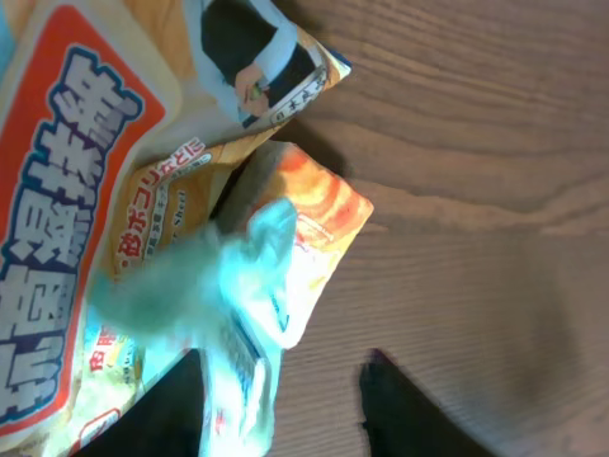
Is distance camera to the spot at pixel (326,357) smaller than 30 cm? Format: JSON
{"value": true}
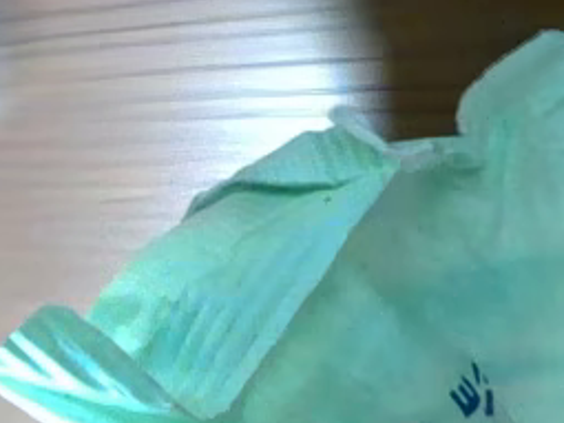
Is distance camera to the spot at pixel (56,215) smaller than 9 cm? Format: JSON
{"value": false}
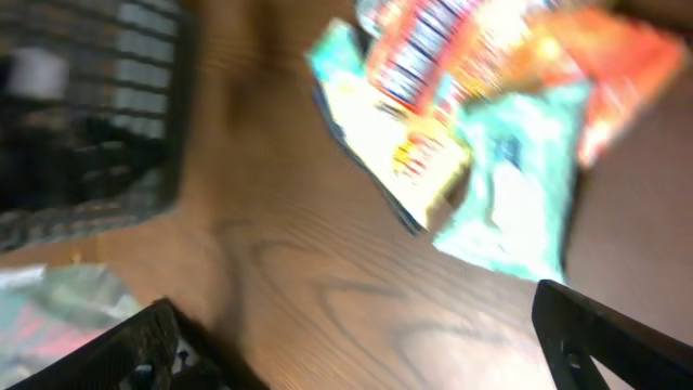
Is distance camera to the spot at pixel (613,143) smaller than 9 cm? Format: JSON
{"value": false}
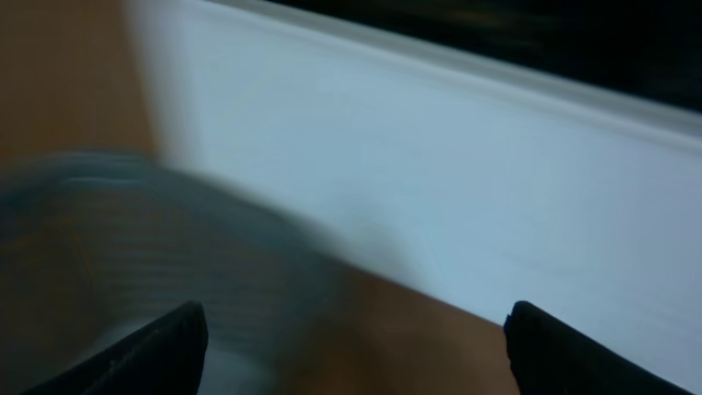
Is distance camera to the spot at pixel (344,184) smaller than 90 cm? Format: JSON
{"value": true}
